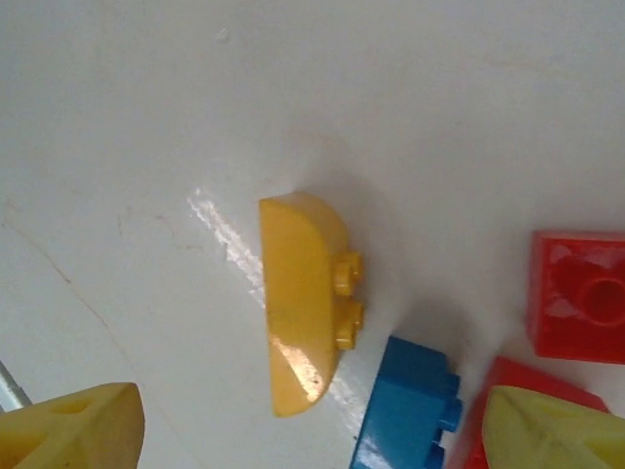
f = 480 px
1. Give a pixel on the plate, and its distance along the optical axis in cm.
This photo doesn't show any plate.
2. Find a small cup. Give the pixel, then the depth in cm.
I can't see the small cup here.
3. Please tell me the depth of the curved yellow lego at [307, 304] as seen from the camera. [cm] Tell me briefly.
13.1 cm, roughly.
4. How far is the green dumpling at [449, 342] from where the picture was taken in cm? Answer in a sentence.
I can't see the green dumpling here.
